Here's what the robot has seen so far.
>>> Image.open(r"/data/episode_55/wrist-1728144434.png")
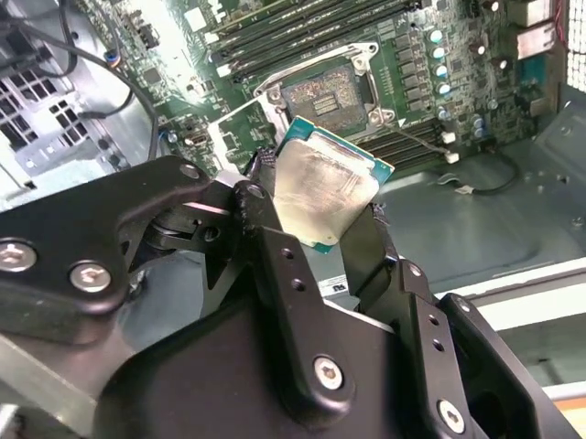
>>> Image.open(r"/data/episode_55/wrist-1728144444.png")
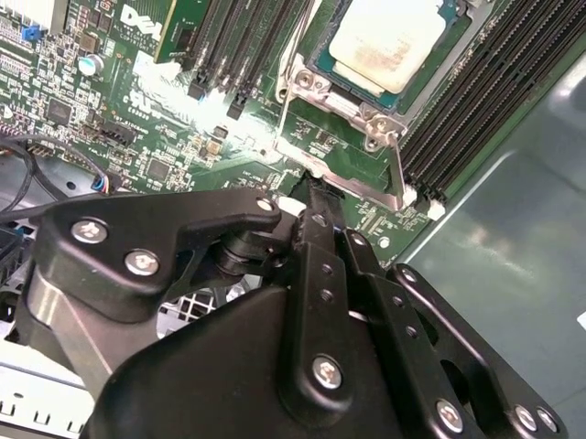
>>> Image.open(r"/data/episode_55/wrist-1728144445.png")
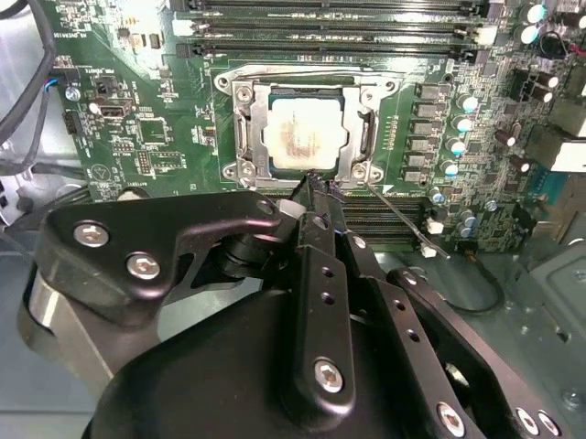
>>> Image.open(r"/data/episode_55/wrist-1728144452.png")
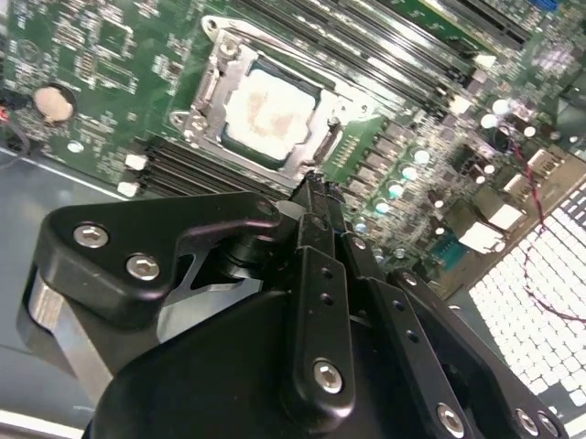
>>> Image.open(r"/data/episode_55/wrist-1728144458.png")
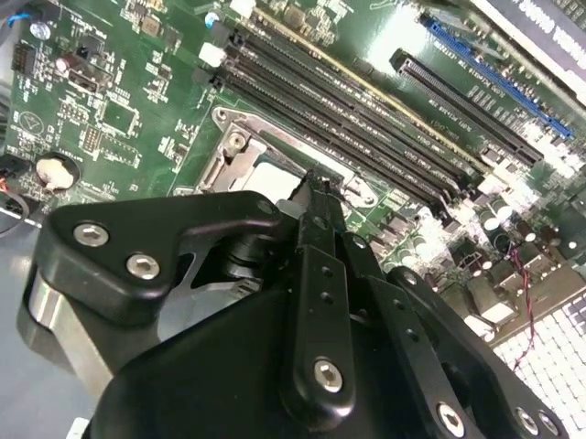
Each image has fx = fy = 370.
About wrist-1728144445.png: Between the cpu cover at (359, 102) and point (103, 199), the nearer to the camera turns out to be the cpu cover at (359, 102).
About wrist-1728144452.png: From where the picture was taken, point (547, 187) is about 21.0 cm away.
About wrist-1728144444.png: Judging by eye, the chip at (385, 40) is 16.7 cm from the camera.
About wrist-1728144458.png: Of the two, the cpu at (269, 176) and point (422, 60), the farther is the cpu at (269, 176).
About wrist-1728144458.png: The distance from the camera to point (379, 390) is 7.3 cm.
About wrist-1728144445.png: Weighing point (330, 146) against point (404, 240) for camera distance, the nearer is point (330, 146).
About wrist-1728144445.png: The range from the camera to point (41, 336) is 7.4 cm.
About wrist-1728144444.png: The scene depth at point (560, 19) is 16.7 cm.
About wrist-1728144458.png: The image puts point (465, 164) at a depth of 19.0 cm.
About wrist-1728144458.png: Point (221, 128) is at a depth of 18.5 cm.
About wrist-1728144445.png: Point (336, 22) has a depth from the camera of 18.5 cm.
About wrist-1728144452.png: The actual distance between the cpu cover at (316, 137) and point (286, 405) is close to 17.2 cm.
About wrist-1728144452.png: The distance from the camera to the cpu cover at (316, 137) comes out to 21.3 cm.
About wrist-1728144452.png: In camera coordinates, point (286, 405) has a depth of 6.1 cm.
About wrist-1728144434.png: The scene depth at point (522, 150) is 30.2 cm.
